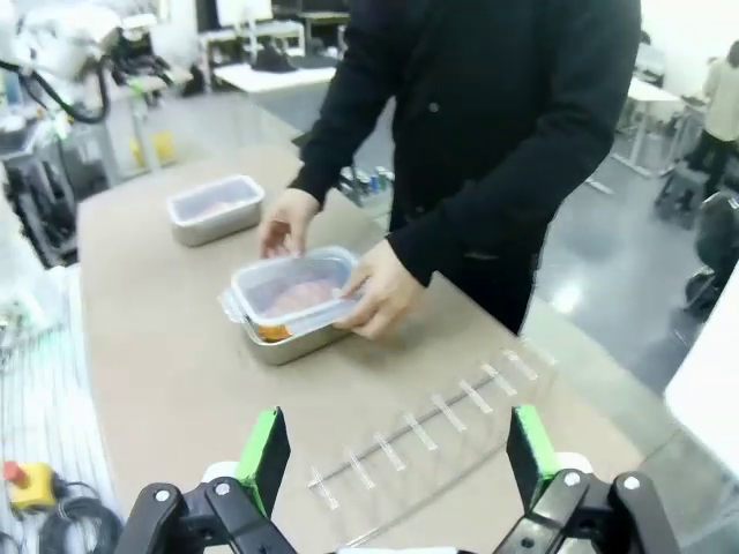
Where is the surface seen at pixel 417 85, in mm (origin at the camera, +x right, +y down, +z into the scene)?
(79, -339, 645)

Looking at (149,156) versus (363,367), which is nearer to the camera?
(363,367)

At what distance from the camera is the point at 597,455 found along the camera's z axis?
0.46 metres

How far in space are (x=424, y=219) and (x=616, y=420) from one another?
145.0cm

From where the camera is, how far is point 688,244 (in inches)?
96.71

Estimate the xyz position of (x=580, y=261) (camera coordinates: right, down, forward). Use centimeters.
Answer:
(124.8, -15.6, 227.2)

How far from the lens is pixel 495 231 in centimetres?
50.7

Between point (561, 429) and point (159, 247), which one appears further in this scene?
point (159, 247)

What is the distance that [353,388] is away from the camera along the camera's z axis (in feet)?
1.79

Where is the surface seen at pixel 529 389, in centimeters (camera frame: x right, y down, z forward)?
(22.2, 14.2, 54.4)

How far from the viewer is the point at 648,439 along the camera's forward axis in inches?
53.63

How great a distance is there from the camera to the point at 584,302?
2005mm

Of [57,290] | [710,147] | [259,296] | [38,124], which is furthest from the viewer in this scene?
[710,147]

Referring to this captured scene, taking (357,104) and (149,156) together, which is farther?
(149,156)

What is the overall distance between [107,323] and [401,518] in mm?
559

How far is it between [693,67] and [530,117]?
4.65 m

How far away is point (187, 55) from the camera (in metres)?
4.70

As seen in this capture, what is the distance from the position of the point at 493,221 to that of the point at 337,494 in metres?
0.38

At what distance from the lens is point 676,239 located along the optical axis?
8.188ft

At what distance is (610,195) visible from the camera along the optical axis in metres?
2.92

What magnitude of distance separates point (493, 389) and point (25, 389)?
89.8 centimetres

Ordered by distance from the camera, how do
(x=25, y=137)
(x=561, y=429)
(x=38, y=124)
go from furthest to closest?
(x=38, y=124)
(x=25, y=137)
(x=561, y=429)

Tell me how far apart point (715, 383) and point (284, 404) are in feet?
2.31
